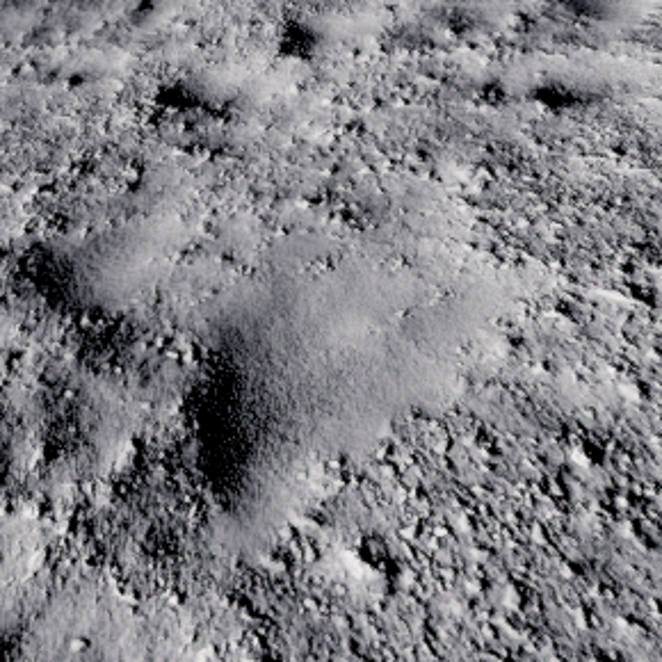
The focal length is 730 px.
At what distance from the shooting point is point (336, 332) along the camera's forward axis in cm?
332

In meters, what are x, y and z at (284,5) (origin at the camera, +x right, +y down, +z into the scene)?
(-0.45, -2.73, 6.63)

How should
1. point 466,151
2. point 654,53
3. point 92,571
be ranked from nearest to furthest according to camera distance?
point 92,571 → point 466,151 → point 654,53

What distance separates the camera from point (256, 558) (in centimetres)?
244

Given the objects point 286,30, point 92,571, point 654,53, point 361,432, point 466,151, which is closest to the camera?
point 92,571

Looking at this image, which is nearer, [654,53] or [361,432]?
[361,432]

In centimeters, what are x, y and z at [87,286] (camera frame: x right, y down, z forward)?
(-136, -23, 398)

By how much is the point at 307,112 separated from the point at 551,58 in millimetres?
1527

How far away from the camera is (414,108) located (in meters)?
4.84

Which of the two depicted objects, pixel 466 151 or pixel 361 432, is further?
pixel 466 151

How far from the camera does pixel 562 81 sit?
4670 mm

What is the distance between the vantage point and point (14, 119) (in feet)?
20.4

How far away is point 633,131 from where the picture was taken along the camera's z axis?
4126mm

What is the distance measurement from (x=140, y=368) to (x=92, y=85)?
3.94 meters

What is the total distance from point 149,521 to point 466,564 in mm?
1154

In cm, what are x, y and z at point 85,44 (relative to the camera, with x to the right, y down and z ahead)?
(-238, -270, 714)

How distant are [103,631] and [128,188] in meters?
3.23

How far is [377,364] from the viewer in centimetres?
312

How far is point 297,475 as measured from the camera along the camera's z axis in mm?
2700

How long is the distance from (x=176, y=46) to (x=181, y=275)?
135 inches

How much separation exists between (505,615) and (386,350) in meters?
1.29

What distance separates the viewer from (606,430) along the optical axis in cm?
267

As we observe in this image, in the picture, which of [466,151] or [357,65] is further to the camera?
[357,65]
